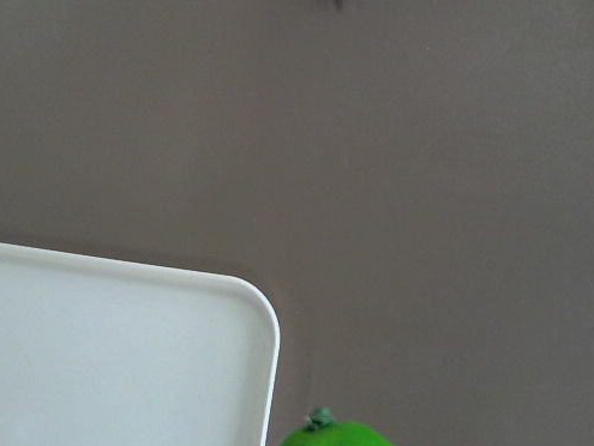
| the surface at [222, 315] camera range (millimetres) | 322 |
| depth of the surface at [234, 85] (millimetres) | 344 |
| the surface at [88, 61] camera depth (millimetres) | 370 |
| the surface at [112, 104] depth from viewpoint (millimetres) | 361 |
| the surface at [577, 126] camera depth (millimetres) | 297 |
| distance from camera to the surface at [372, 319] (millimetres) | 305 |
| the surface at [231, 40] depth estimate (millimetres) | 349 |
